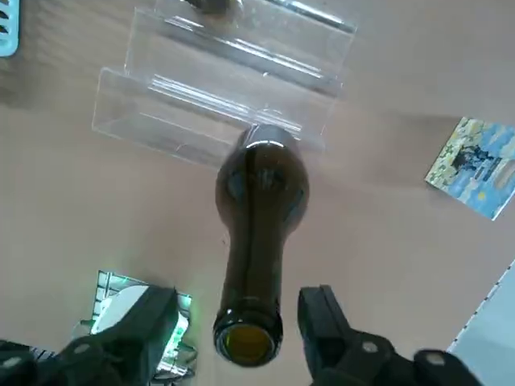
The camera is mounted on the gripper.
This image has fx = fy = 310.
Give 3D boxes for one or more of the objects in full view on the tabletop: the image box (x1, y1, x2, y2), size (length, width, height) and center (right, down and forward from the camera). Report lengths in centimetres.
- brown glass bottle: [213, 125, 309, 367]; [6.8, 6.1, 43.8]; [0.9, -3.5, 32.2] cm

